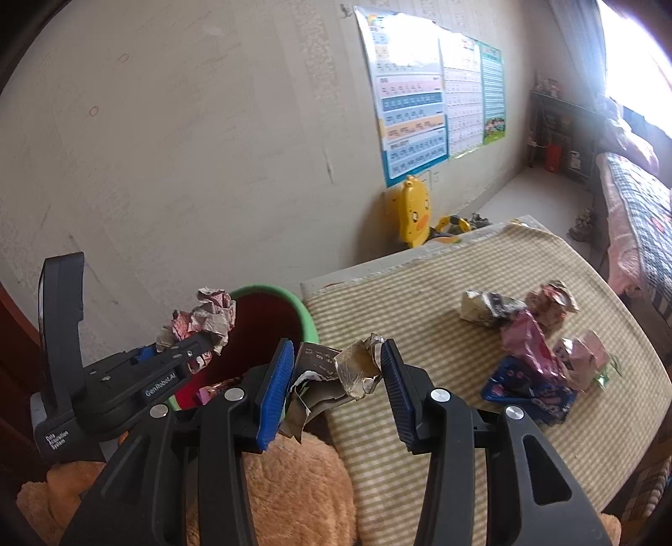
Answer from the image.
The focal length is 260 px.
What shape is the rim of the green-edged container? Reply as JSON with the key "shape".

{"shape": "round"}

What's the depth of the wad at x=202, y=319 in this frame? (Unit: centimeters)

20.2 centimetres.

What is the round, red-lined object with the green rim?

It is a bin or bucket.

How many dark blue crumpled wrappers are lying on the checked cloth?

Just one

